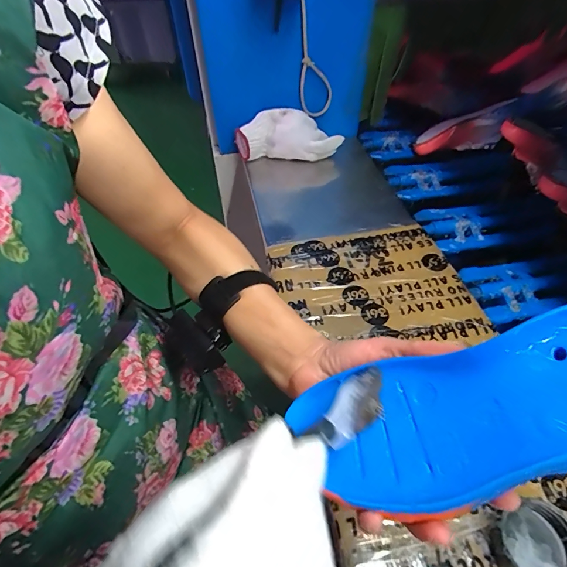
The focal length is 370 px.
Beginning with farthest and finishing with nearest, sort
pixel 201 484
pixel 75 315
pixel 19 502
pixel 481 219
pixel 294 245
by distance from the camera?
pixel 481 219 → pixel 294 245 → pixel 19 502 → pixel 75 315 → pixel 201 484

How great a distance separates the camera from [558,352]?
20.6 cm

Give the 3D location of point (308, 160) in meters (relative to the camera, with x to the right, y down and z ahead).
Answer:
(0.047, -0.226, 0.683)

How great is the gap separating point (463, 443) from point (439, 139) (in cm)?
69.1

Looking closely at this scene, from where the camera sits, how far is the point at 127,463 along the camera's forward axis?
31.7 centimetres

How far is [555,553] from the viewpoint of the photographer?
0.30 metres

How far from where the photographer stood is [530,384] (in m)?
0.21

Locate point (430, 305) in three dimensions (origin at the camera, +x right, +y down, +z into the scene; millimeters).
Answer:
(185, 28, 469)

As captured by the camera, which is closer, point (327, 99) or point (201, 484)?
point (201, 484)

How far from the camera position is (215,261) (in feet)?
1.19

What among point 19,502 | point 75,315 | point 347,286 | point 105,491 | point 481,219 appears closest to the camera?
point 75,315

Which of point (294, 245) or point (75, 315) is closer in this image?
point (75, 315)

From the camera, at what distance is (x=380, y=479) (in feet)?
0.74

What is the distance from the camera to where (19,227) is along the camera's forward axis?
18.7cm

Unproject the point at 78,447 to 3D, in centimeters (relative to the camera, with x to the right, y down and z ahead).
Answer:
(-15.8, 12.7, 28.7)

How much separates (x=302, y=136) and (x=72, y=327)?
1.745 ft

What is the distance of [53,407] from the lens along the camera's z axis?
0.753 ft

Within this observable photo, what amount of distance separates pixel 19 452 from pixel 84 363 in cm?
5.9

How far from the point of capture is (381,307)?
1.534 feet

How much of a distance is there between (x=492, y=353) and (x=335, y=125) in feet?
1.99

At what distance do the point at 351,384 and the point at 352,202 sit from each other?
0.44 meters

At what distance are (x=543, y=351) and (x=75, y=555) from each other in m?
0.37

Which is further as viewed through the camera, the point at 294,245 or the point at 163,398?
the point at 294,245
